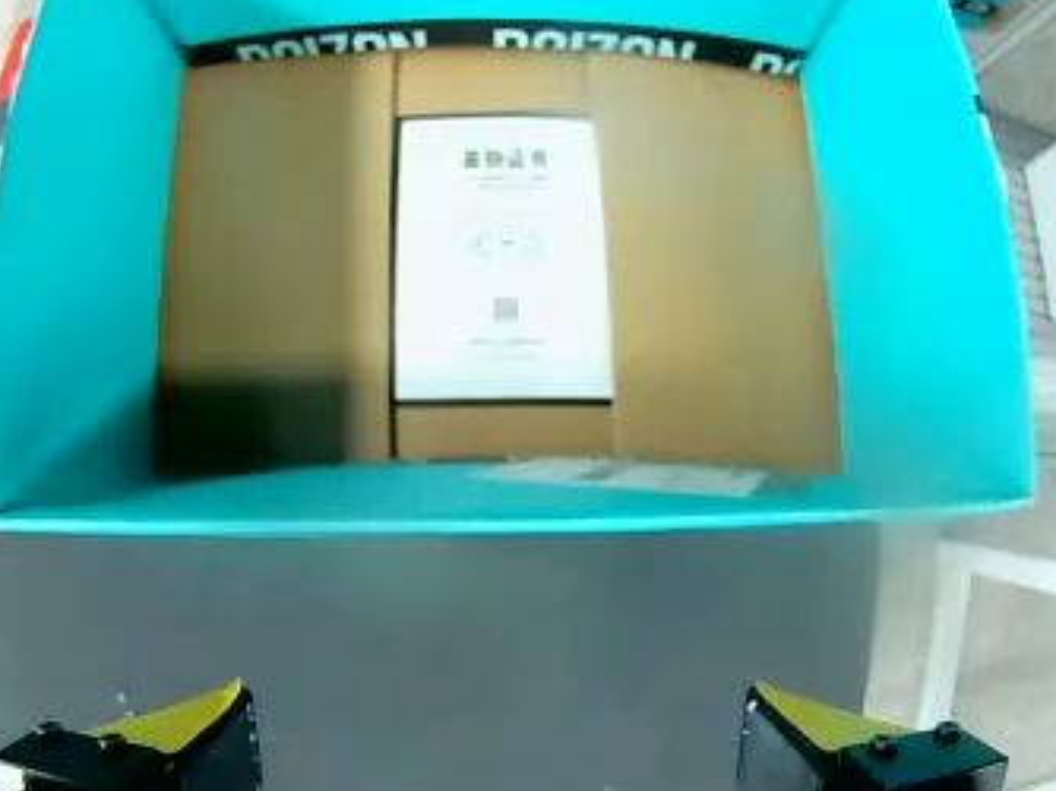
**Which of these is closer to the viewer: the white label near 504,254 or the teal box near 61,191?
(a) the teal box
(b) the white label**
a

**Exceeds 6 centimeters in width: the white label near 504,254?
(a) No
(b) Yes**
b

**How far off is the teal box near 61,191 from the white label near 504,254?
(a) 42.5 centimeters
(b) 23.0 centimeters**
b

